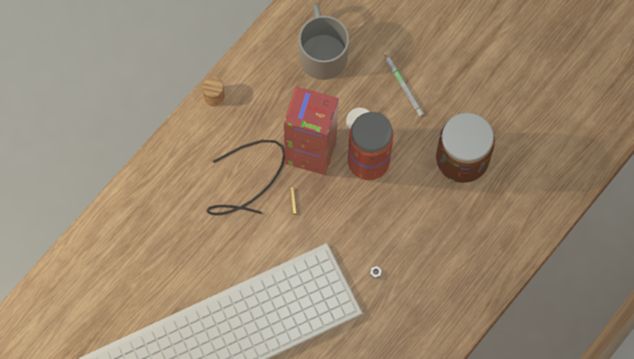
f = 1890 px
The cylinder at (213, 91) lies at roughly 3.1 m from the camera.
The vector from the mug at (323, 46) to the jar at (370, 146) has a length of 0.3 m.
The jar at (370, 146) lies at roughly 2.9 m from the camera.
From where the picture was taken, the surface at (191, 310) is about 3.0 m away.
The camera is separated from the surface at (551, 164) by 3.1 m.
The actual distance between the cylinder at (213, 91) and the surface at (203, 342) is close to 0.4 m.
